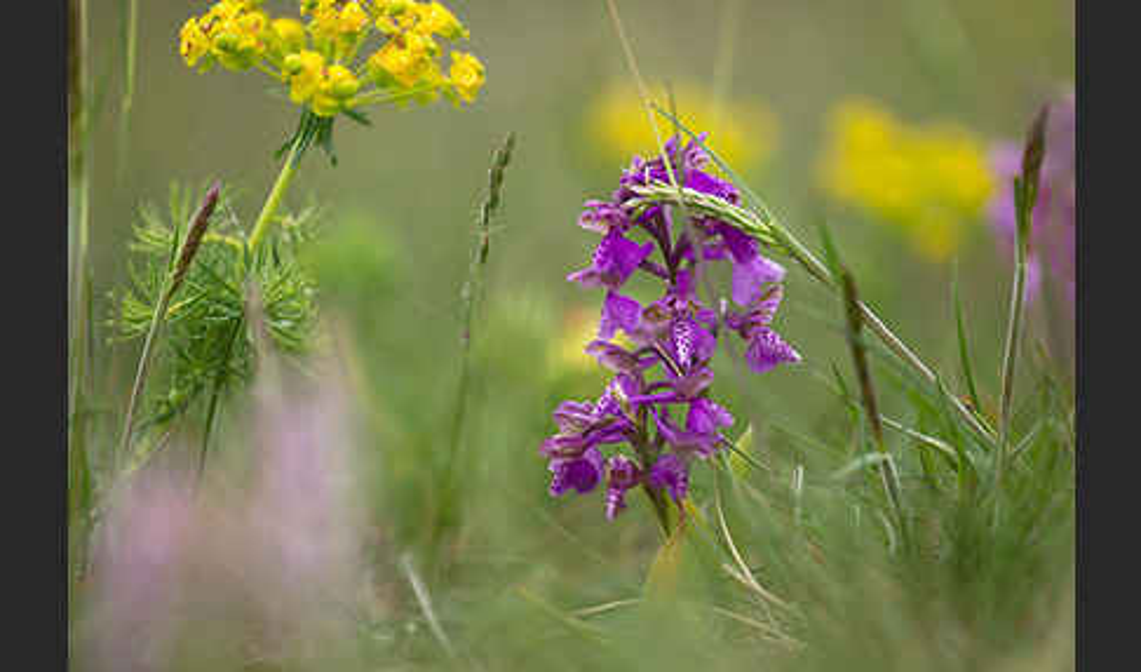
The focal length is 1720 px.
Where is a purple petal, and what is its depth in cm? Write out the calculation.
Location: (611, 261)
Edge pixels: (578, 283), (651, 243)
Size in the image = √((651 - 578)² + (283 - 243)²) = 83 px
Actual size ≈ 1.5 cm
Depth = focal length · actual size / size in the image = 1720 · 1.5 / 83 = 31.1 cm
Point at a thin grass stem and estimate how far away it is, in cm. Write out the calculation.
Location: (163, 313)
Edge pixels: (113, 471), (214, 184)
Size in the image = √((214 - 113)² + (471 - 184)²) = 304 px
Actual size ≈ 5.6 cm
Depth = focal length · actual size / size in the image = 1720 · 5.6 / 304 = 31.7 cm
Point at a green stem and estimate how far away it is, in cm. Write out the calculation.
Location: (813, 269)
Edge pixels: (653, 184), (991, 433)
Size in the image = √((991 - 653)² + (433 - 184)²) = 420 px
Actual size ≈ 7.5 cm
Depth = focal length · actual size / size in the image = 1720 · 7.5 / 420 = 30.7 cm
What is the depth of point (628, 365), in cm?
31.3
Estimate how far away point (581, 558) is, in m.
0.402
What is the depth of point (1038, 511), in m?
0.299
